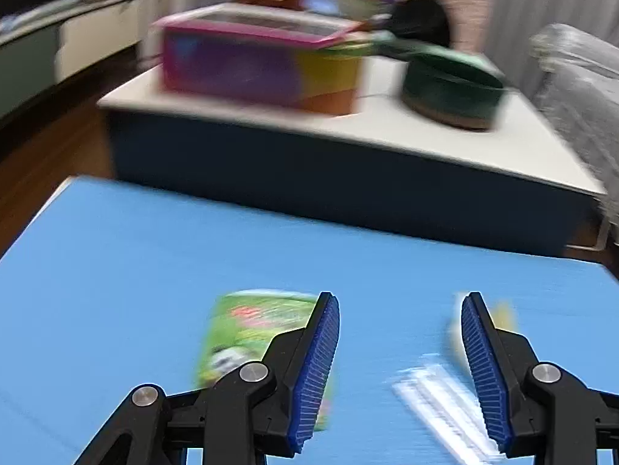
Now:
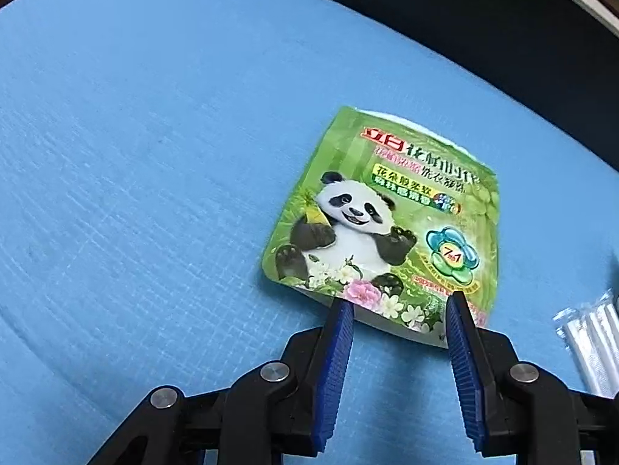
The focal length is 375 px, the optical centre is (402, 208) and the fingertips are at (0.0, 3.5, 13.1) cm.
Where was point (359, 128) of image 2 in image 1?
[228, 310]
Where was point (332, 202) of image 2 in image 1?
[218, 361]
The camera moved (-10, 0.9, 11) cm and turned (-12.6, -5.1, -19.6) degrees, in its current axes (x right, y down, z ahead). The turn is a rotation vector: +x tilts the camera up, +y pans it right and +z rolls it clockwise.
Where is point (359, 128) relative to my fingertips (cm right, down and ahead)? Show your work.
In image 1: (228, 310)
Lens distortion: too large to triangulate
Depth ≈ 17.0 cm
Right of the camera = (x - centre x) * depth / focal length = (359 - 402) * 17.0 / 375 = -1.9 cm
Down from the camera = (y - centre y) * depth / focal length = (128 - 208) * 17.0 / 375 = -3.6 cm
Offset = (right, down, depth) - fingertips = (-1.9, -3.6, 17.0) - (0.0, 3.5, 13.1) = (-1.9, -7.1, 3.9) cm
Between the fingers? no
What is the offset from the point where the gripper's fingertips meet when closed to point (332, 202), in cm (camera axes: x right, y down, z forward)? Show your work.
In image 1: (218, 361)
Lens distortion: too large to triangulate
Depth ≈ 13.8 cm
Right of the camera = (x - centre x) * depth / focal length = (332 - 402) * 13.8 / 375 = -2.6 cm
Down from the camera = (y - centre y) * depth / focal length = (202 - 208) * 13.8 / 375 = -0.2 cm
Offset = (right, down, depth) - fingertips = (-2.6, -0.2, 13.8) - (0.0, 3.5, 13.1) = (-2.6, -3.7, 0.7) cm
Between the fingers? no
